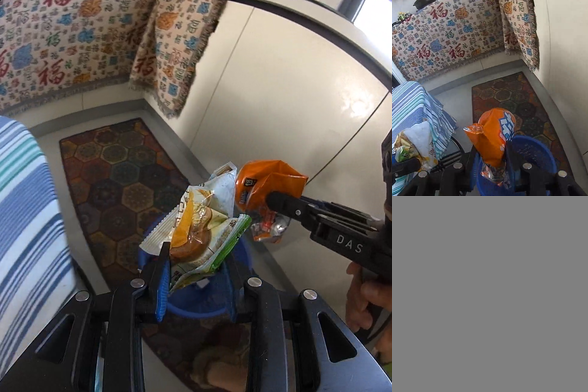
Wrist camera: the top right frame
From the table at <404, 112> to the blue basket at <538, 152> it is 18in.
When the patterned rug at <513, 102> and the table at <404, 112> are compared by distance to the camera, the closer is the table.
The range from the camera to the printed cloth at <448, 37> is 29in.
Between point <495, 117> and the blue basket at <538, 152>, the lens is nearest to point <495, 117>.
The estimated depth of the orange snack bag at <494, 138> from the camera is 4in.
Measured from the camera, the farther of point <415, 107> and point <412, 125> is point <415, 107>.
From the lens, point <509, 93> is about 34in away.
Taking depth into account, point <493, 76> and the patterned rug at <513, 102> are 14in apart.
